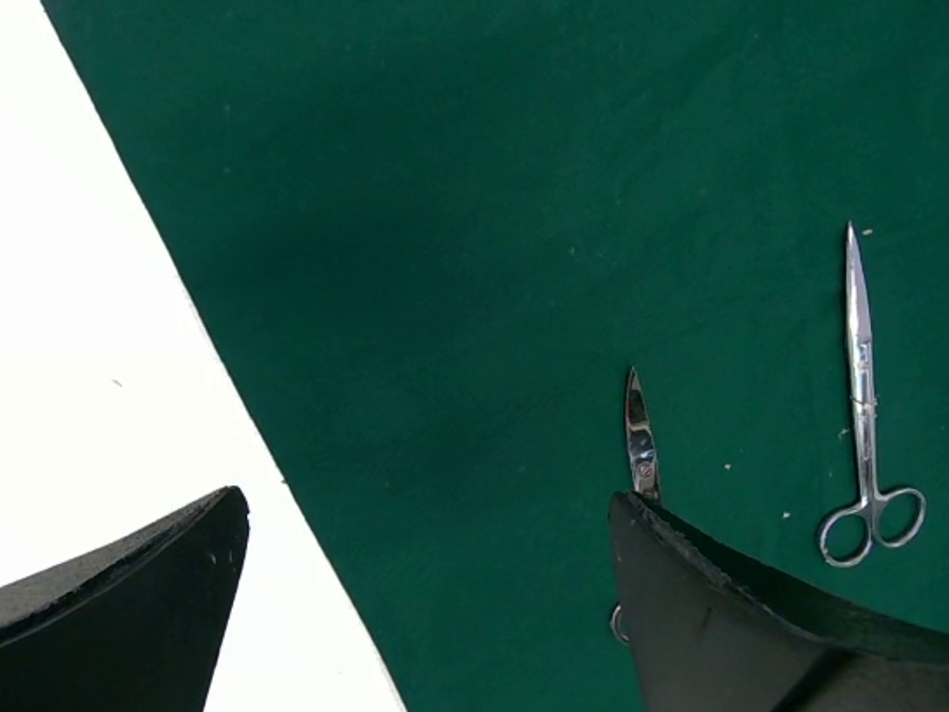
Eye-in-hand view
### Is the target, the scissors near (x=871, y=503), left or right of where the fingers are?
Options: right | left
right

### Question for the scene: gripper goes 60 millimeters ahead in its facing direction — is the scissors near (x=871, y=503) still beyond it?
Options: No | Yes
Yes

